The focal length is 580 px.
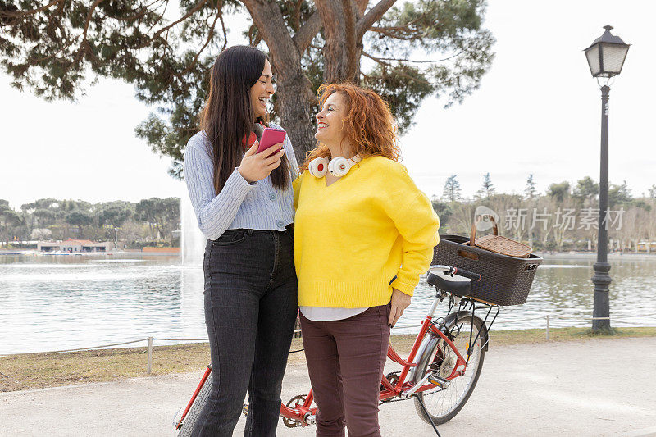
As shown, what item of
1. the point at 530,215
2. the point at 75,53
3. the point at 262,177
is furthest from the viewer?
the point at 530,215

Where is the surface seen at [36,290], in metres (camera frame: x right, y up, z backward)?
(-12.37, -3.06, -24.69)

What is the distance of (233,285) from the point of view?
6.39 feet

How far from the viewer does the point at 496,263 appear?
3.13 meters

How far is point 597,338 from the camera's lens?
24.5 ft

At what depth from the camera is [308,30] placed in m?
8.58

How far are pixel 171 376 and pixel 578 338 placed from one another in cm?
518

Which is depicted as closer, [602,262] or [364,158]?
[364,158]

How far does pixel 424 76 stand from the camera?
11391 millimetres

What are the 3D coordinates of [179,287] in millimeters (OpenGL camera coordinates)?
(-6580, -3045, -25719)

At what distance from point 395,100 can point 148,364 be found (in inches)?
301

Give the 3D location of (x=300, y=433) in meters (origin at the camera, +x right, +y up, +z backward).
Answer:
(-0.17, -1.29, -3.50)

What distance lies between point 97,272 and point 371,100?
3992cm

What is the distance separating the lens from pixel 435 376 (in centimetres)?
344

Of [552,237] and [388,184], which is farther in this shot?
[552,237]

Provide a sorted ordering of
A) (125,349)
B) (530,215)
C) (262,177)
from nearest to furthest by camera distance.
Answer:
(262,177) < (125,349) < (530,215)

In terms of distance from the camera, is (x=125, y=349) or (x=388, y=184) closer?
(x=388, y=184)

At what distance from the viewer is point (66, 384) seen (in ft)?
15.9

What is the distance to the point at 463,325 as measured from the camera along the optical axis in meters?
3.71

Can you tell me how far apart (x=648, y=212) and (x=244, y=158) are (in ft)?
292

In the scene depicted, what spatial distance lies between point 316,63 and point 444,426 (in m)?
9.02

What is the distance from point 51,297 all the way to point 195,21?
15125 mm

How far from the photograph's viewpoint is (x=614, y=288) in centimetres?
2725
